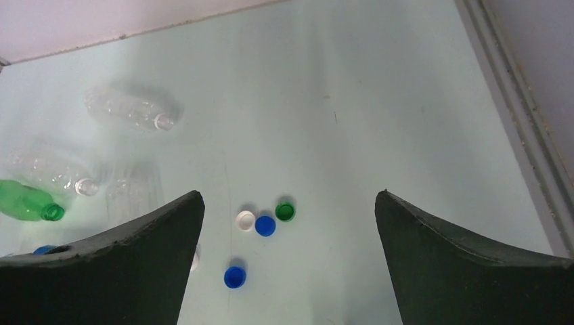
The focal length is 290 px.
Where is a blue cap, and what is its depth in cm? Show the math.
Pixel: (233, 277)
Edges: (224, 277), (246, 277)
Size in the image = 246 − 224 = 22 px
Physical size ≈ 3.3 cm
Distance from the camera = focal length × physical size ÷ size in the image = 290 × 3.3 ÷ 22 = 43.5 cm
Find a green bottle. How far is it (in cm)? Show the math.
Pixel: (26, 203)
Edges: (23, 220), (35, 188)
Size in the image = √((35 − 23)² + (220 − 188)²) = 34 px
Physical size ≈ 5.8 cm
Distance from the camera = focal length × physical size ÷ size in the image = 290 × 5.8 ÷ 34 = 49.5 cm
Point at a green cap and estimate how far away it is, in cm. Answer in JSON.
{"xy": [285, 209], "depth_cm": 45.1}
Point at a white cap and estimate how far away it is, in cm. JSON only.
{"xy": [246, 217], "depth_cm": 45.9}
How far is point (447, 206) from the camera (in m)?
0.41
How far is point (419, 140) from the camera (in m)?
0.45
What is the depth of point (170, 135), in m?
0.56
